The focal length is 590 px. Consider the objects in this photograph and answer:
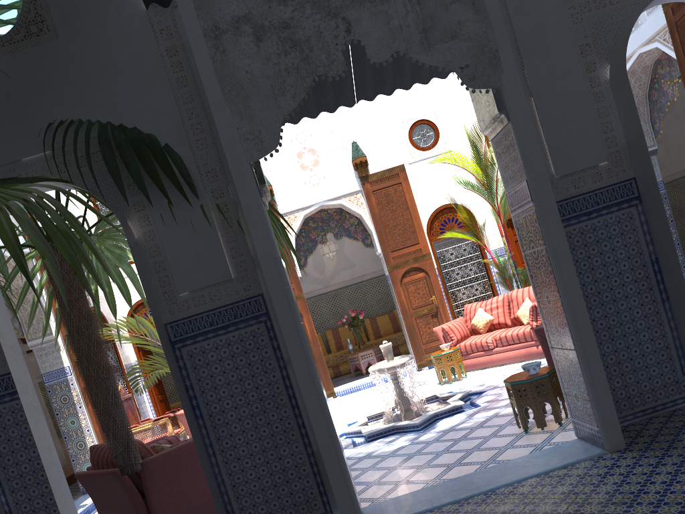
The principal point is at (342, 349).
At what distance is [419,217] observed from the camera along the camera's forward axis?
725 cm

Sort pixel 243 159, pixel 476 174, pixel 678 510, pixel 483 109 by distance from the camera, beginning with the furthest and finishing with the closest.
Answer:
pixel 476 174 > pixel 483 109 > pixel 243 159 > pixel 678 510

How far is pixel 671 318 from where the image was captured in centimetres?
278

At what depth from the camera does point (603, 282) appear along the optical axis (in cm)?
276

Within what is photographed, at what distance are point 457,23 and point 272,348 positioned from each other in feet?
5.18

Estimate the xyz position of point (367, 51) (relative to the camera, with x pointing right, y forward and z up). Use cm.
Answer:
(10, 238, 121)

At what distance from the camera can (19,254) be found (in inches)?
84.8

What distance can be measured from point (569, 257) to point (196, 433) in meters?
1.80

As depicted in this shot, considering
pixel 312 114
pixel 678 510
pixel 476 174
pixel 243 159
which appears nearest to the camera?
pixel 678 510

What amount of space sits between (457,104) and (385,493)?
225 inches

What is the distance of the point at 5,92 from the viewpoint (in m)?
2.60

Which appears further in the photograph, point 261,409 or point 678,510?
point 261,409

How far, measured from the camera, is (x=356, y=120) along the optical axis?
7222 millimetres

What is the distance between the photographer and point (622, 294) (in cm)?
276

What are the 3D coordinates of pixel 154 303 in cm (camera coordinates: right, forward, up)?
(-85, 263, 21)

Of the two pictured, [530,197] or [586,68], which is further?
[586,68]

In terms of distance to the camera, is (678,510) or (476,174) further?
(476,174)

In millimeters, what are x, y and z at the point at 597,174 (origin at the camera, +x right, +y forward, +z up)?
(1189, 2730, 816)

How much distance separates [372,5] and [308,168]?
16.3ft

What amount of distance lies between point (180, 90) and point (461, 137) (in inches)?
211

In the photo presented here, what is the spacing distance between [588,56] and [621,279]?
3.41 feet

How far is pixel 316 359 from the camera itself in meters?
7.27

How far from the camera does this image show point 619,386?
110 inches
